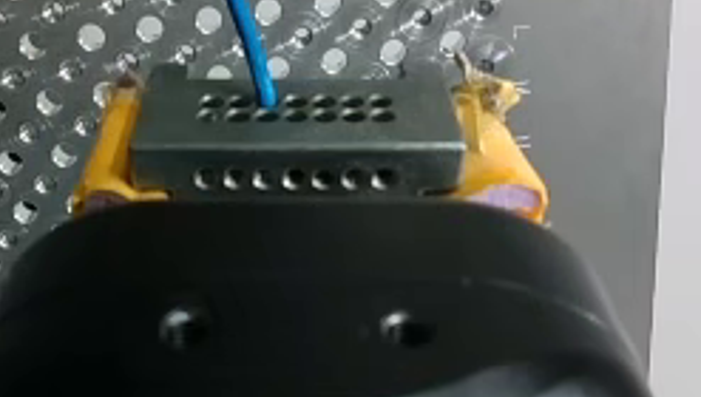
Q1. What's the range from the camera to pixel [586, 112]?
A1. 0.311 m

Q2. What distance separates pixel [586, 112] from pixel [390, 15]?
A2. 0.079 m

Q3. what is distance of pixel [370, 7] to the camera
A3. 0.287 m

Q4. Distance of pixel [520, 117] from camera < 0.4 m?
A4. yes

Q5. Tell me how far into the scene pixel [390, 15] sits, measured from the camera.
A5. 0.289 m

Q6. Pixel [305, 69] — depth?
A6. 0.294 m

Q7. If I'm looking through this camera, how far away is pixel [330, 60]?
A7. 0.294 m

